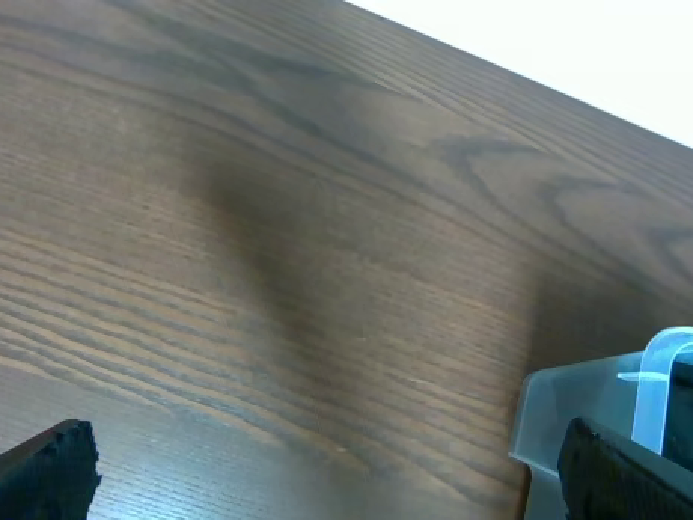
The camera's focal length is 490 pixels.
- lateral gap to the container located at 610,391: Right: 16.0 centimetres
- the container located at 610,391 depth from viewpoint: 26.6 centimetres
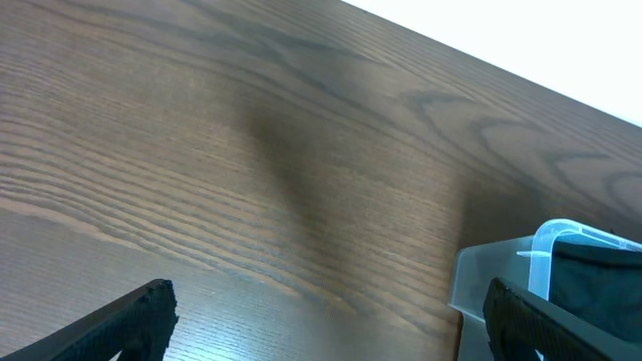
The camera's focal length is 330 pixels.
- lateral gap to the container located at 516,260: Right: 15.5 centimetres
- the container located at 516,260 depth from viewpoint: 25.9 centimetres
